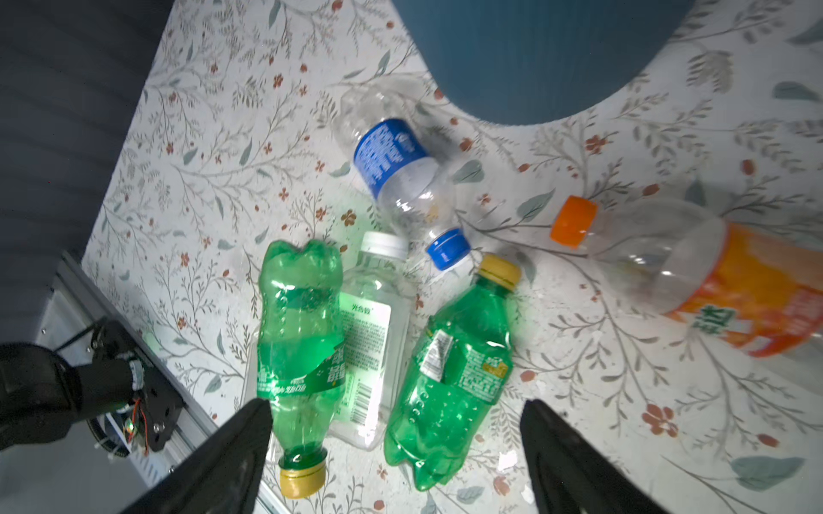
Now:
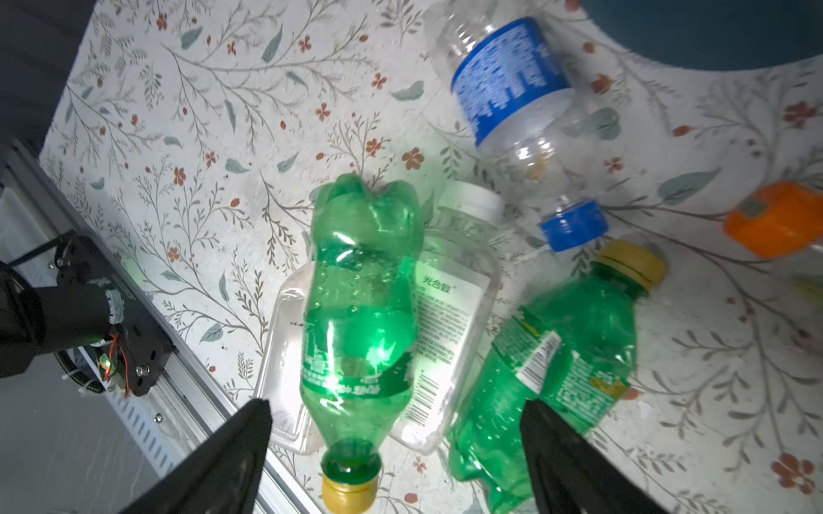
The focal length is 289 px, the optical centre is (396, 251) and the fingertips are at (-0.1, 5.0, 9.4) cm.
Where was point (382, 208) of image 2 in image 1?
[312, 259]
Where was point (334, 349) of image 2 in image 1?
[274, 363]
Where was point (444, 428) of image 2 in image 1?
[382, 425]
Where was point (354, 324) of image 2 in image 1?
[285, 343]
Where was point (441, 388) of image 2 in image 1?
[374, 391]
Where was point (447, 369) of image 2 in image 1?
[375, 375]
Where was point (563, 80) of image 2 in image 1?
[420, 153]
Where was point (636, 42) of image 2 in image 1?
[481, 114]
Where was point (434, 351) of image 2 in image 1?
[366, 362]
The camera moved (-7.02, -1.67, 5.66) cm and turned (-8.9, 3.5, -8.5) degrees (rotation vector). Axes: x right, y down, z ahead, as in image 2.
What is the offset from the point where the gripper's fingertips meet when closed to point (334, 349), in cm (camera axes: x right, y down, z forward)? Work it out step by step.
In image 1: (274, 363)
Lens distortion: small
Without the rotation = (274, 363) rotated by (8.9, -3.5, 8.5) degrees = (246, 297)
Disparity in x = 246 − 334 = -88 px
Pixels from centre = 246 − 396 = -150 px
Depth = (focal length × move right − pixels from centre × move ahead) ÷ disparity = (289 × (-7.02) − (-150) × 5.66) ÷ (-88) = (-2028.78 − (-849)) ÷ (-88) = -1179.78 ÷ (-88) = 13.4 cm
Right of the camera ≈ -2.9 cm
Down from the camera ≈ 4.3 cm
Offset = (right, down, depth) − fingertips = (-2.9, 4.3, 13.4) − (-0.1, 5.0, 9.4) = (-2.8, -0.7, 4.0) cm
Between the fingers? no
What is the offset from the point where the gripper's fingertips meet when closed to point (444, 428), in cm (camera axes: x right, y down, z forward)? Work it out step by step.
In image 1: (382, 425)
Lens distortion: small
Without the rotation = (382, 425) rotated by (8.9, -3.5, 8.5) degrees = (345, 365)
Disparity in x = 345 − 444 = -99 px
Pixels from centre = 345 − 396 = -51 px
Depth = (focal length × move right − pixels from centre × move ahead) ÷ disparity = (289 × (-7.02) − (-51) × 5.66) ÷ (-99) = (-2028.78 − (-288.66)) ÷ (-99) = -1740.12 ÷ (-99) = 17.6 cm
Right of the camera ≈ 2.9 cm
Down from the camera ≈ 10.1 cm
Offset = (right, down, depth) − fingertips = (2.9, 10.1, 17.6) − (-0.1, 5.0, 9.4) = (3.0, 5.1, 8.2) cm
Between the fingers? no
